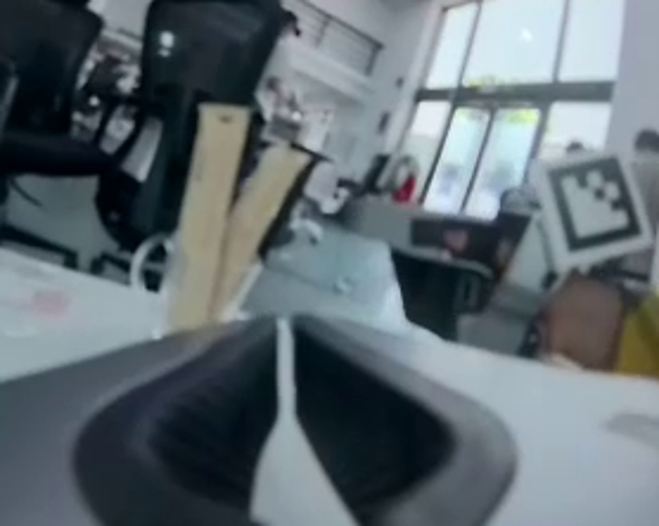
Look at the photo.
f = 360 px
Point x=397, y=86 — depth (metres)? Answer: Approximately 5.311 meters
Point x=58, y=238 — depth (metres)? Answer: Approximately 1.041 meters
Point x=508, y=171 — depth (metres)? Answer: Approximately 4.109 meters
